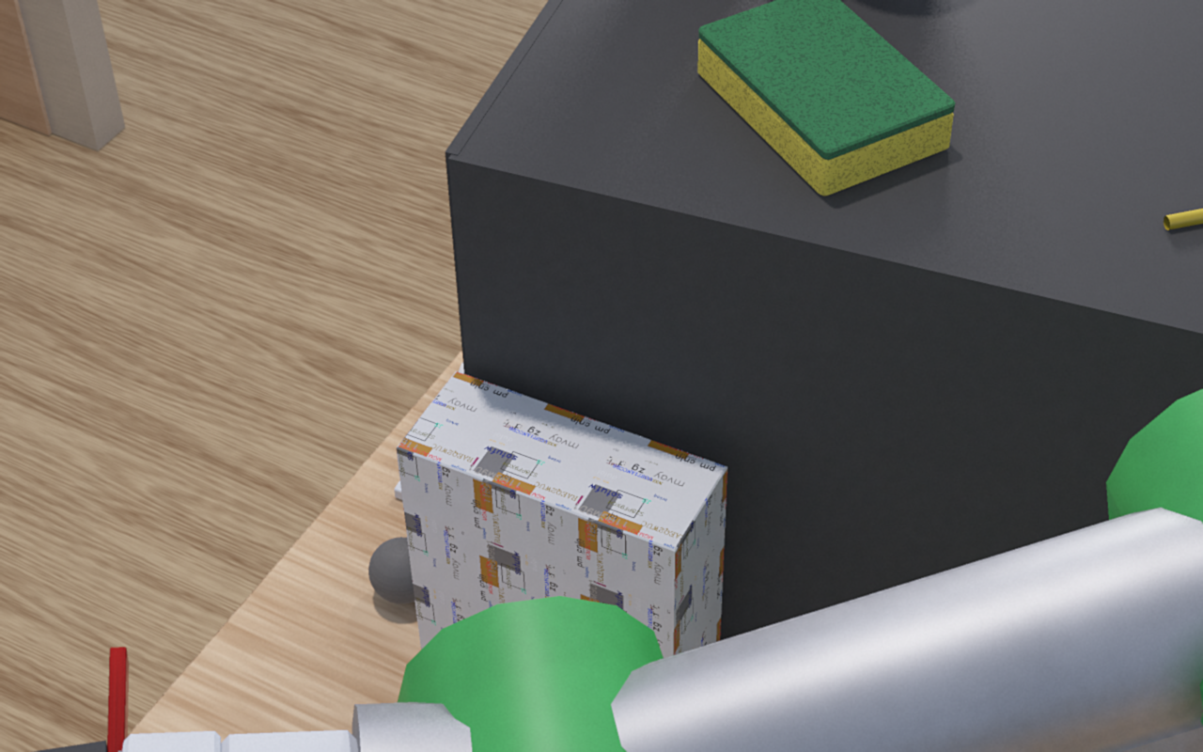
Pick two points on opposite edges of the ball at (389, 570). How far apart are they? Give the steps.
True size ≈ 3.6 cm
Opposite edges: (386, 541), (393, 603)
Apparent size = √((393 − 386)² + (603 − 541)²) = 62 px
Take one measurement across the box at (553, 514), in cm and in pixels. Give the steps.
True size ≈ 16.9 cm
Opposite edges: (403, 509), (725, 520)
Apparent size = √((725 − 403)² + (520 − 509)²) = 322 px
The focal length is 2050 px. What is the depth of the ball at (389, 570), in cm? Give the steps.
Distance from the camera = focal length × true size / apparent size = 2050 × 3.6 / 62 = 119.0 cm
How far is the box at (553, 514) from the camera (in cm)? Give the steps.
Distance from the camera = focal length × true size / apparent size = 2050 × 16.9 / 322 = 107.6 cm
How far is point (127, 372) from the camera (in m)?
2.56
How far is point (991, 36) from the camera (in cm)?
104.7
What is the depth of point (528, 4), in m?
3.11
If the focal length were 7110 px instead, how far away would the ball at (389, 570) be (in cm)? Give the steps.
Distance from the camera = focal length × true size / apparent size = 7110 × 3.6 / 62 = 412.8 cm
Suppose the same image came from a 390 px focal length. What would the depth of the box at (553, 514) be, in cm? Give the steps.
Distance from the camera = focal length × true size / apparent size = 390 × 16.9 / 322 = 20.5 cm
